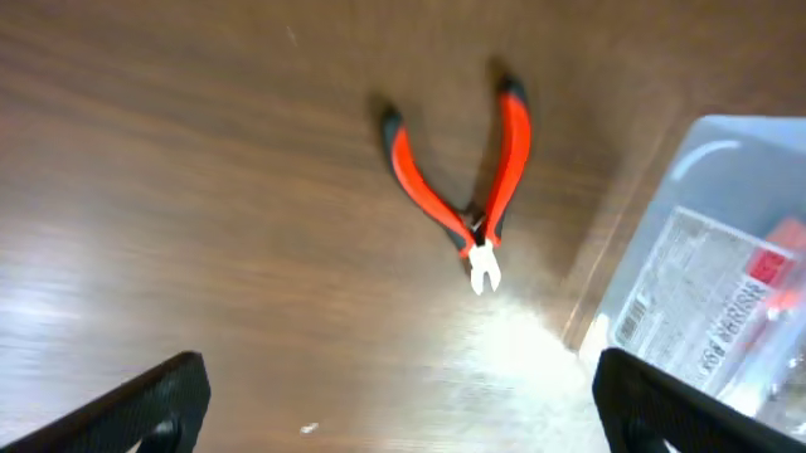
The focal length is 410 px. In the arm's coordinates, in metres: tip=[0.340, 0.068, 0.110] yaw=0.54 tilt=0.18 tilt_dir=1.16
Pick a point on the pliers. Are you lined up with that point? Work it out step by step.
Pliers: pixel (476, 239)
Where the gripper would land: (367, 213)
Offset right in the picture ≈ 0.057 m
Offset up in the picture ≈ -0.014 m
Picture right, in the arm's axes = (cos(yaw), sin(yaw)) = (cos(0.54), sin(0.54)) = (0.858, 0.514)
Picture up, in the arm's axes = (-sin(yaw), cos(yaw)) = (-0.514, 0.858)
Move = offset right · picture right + offset up · picture up = 0.057 · (0.858, 0.514) + (-0.014) · (-0.514, 0.858) = (0.056, 0.017) m
New position = tip + move = (0.340, 0.068) + (0.056, 0.017) = (0.396, 0.085) m
Distance to move = √(0.056² + 0.017²) = 0.059 m
Lined up (within 0.02 m)? 0.059 ≥ 0.02, so no
